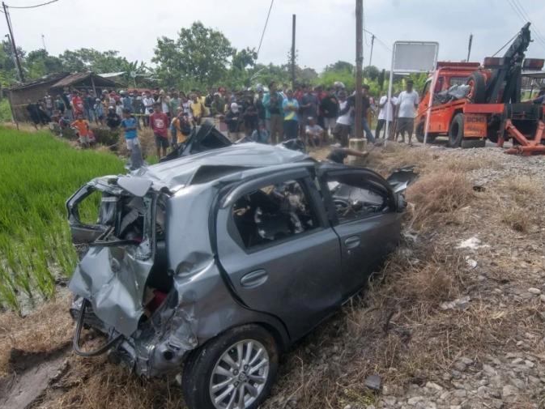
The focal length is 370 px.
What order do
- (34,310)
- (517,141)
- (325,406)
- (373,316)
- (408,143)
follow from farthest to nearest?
1. (408,143)
2. (517,141)
3. (34,310)
4. (373,316)
5. (325,406)

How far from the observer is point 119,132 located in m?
15.4

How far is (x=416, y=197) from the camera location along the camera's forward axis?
5213 mm

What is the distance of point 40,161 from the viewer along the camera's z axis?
887 centimetres

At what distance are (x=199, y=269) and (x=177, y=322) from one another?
33 centimetres

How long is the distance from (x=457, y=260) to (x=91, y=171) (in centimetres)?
727

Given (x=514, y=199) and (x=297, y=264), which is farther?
(x=514, y=199)

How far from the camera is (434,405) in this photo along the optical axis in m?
2.19

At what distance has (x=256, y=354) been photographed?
2.46 metres

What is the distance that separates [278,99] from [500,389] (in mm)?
9290

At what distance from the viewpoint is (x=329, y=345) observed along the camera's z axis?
308cm

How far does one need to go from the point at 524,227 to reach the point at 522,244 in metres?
0.40

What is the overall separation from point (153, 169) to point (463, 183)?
4.22 meters

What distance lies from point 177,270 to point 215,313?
0.34 m

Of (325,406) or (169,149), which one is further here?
(169,149)

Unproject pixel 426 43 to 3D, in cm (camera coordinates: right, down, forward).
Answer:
(364, -380, 857)

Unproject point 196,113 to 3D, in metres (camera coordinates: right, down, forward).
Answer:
(-2.63, -3.14, 12.82)

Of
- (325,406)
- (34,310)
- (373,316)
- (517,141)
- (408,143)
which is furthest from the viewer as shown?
(408,143)

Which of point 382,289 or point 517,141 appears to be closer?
point 382,289

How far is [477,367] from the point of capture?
2.39m

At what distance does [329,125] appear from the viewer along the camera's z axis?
11.0 meters

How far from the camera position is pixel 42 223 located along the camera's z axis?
526 centimetres

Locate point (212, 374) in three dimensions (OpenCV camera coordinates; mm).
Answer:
(-362, 1031, 2239)
